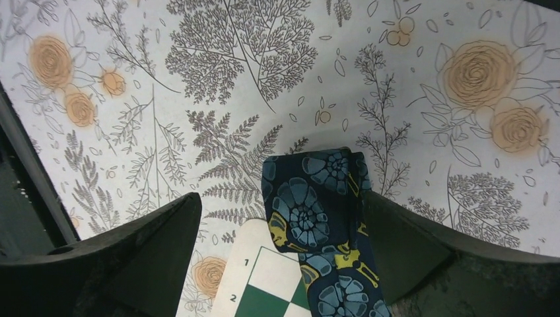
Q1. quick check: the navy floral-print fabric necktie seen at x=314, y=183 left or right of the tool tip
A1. right

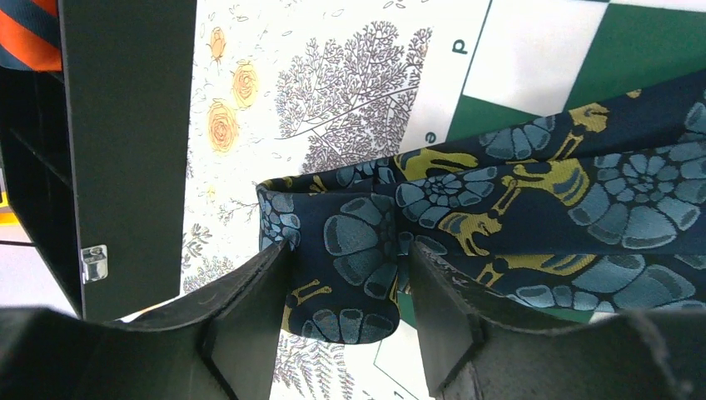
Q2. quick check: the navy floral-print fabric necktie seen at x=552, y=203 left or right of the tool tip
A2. right

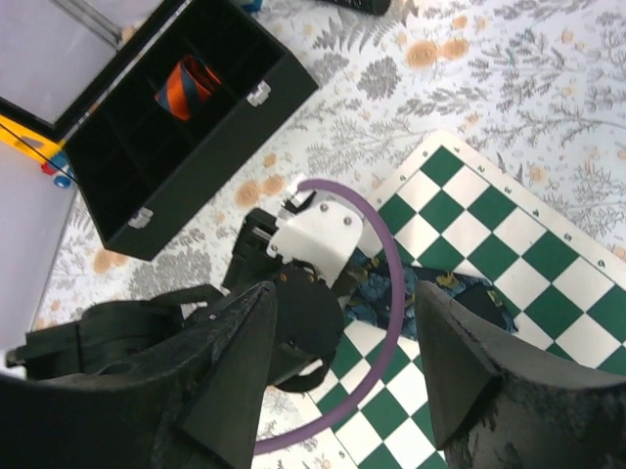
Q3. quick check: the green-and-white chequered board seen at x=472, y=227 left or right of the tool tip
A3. right

